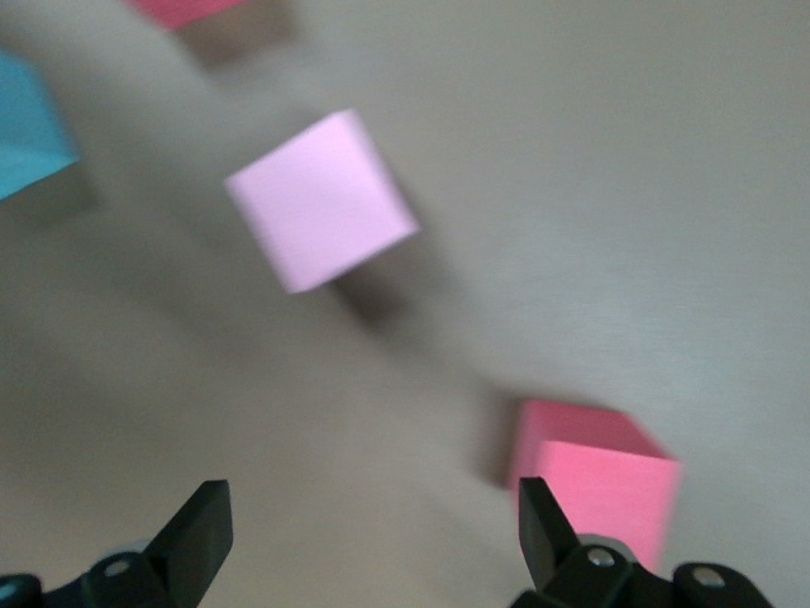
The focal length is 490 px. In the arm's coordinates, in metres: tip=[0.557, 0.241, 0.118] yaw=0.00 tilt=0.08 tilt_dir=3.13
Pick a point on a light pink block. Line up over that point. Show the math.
Light pink block: at (319, 202)
Going straight down, the gripper lands at: (404, 385)
Gap right in the image ≈ -0.030 m
Gap up in the image ≈ 0.099 m
Image right, in the arm's axes = (cos(yaw), sin(yaw)) = (cos(0.00), sin(0.00)) = (1.000, 0.000)
Image up, in the arm's axes = (-sin(yaw), cos(yaw)) = (0.000, 1.000)
Move = gap right × image right + gap up × image up = -0.030 × (1.000, 0.000) + 0.099 × (0.000, 1.000) = (-0.030, 0.099) m
Goal = tip + move = (0.557, 0.241) + (-0.030, 0.099) = (0.527, 0.340) m
Length of the move = √((-0.030)² + 0.099²) = 0.103 m
Lined up before moving (within 0.02 m)? 0.103 ≥ 0.02, so no
